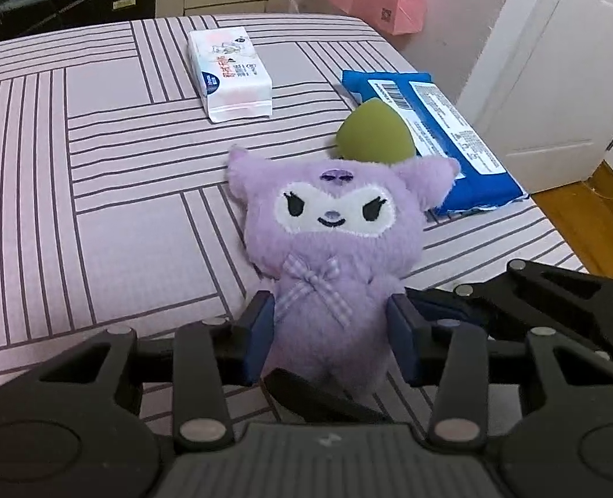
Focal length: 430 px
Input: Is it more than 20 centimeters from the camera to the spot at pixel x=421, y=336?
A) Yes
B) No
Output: B
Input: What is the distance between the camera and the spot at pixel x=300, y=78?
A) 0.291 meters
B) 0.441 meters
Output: A
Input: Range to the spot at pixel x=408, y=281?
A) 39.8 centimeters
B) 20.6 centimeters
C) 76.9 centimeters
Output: B
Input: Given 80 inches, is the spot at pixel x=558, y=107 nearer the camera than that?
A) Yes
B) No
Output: A
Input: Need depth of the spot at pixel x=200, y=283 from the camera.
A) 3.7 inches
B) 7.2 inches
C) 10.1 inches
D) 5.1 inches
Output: B
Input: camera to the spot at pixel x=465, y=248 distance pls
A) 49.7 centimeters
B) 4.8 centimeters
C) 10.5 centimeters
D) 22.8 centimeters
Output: D
